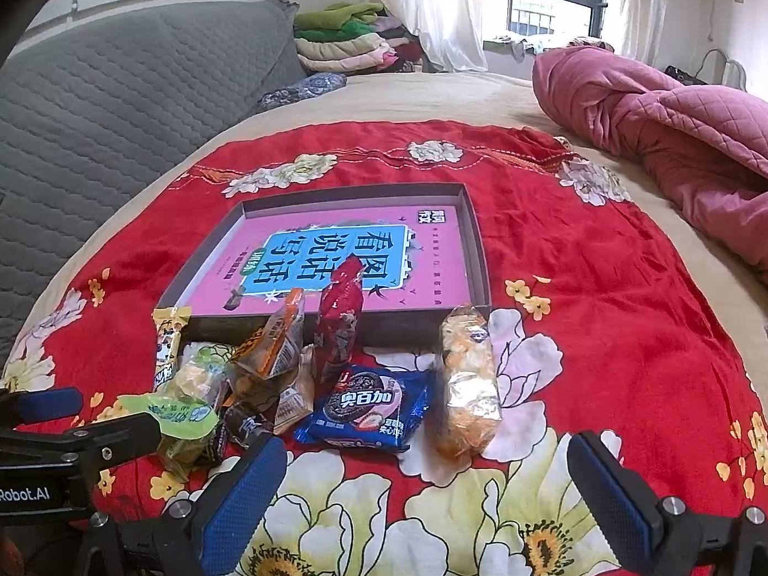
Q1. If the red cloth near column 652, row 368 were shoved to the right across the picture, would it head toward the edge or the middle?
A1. the edge

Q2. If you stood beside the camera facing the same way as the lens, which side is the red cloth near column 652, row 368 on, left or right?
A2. right

